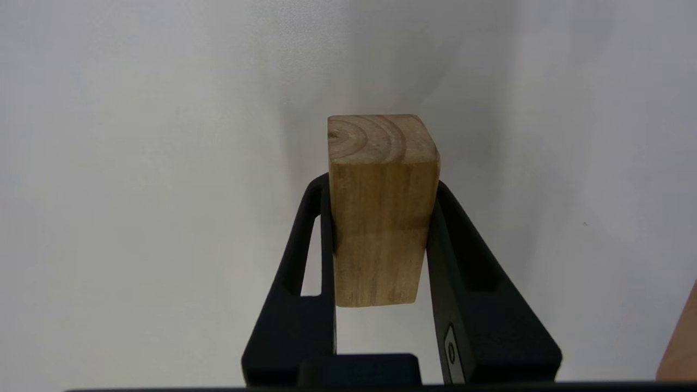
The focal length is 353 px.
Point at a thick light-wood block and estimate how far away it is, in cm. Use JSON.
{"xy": [380, 218], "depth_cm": 10.1}
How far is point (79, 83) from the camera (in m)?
0.137
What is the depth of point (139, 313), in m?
0.194
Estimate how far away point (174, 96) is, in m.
0.139
